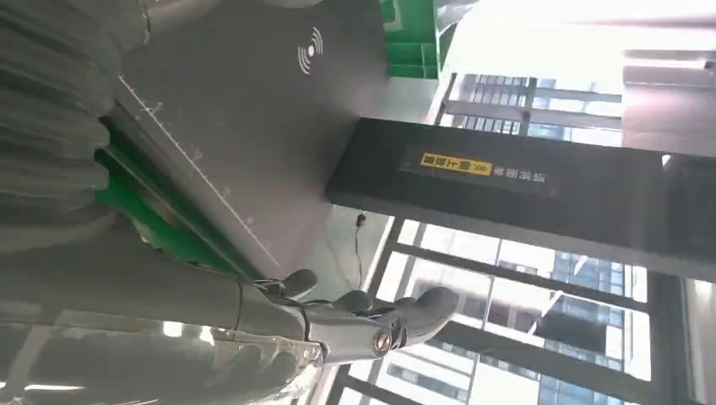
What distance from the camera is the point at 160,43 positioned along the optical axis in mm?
250
